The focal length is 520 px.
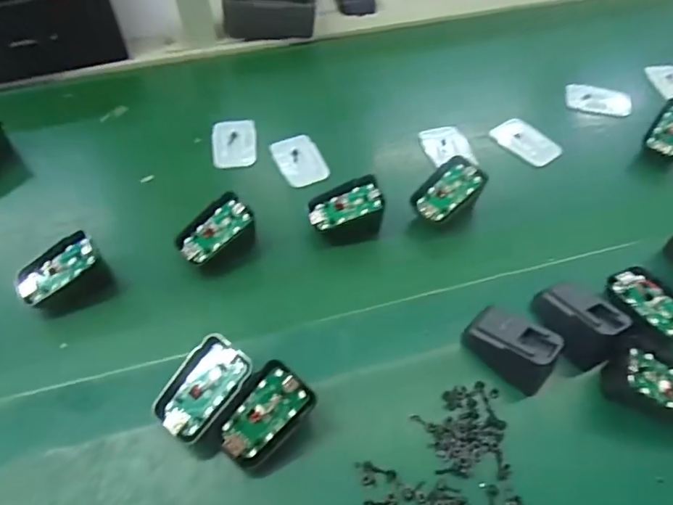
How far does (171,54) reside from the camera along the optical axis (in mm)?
646

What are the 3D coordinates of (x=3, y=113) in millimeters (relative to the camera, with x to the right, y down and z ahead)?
(-331, -138, 515)

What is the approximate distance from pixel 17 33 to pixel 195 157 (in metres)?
0.253

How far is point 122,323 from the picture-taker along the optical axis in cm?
48.8

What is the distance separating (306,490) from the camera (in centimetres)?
35.0

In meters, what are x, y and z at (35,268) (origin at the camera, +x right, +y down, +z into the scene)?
(-0.245, 0.013, 0.422)

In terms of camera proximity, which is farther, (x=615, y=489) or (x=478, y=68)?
(x=478, y=68)

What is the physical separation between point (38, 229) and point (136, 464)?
0.805 feet

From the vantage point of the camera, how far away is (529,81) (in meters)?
0.891

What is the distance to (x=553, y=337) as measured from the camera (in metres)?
0.380

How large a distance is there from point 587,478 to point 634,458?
4.0cm

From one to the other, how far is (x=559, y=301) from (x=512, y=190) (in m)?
0.162

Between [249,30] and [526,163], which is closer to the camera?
[526,163]

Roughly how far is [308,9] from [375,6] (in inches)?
4.84

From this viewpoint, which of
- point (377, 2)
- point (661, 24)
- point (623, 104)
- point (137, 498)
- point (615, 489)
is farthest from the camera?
point (661, 24)

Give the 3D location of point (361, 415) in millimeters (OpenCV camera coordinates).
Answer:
(18, 118, 376)

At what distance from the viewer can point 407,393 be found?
0.388 metres

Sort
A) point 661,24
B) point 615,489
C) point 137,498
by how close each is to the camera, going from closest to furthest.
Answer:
point 137,498, point 615,489, point 661,24

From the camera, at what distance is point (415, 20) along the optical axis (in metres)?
0.741

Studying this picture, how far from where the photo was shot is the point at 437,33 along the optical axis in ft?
2.711

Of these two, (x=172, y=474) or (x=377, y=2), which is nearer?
(x=172, y=474)

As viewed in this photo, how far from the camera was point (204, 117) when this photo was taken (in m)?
0.656

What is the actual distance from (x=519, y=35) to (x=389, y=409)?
71.4 cm
